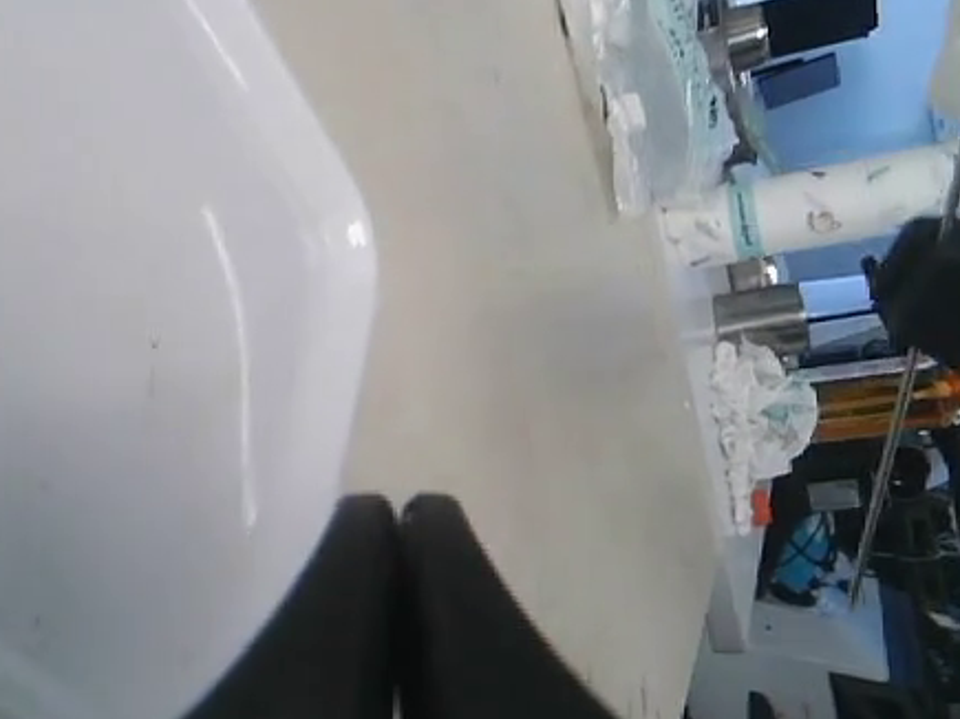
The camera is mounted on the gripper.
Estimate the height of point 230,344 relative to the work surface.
0.0 cm
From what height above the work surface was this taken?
14.8 cm
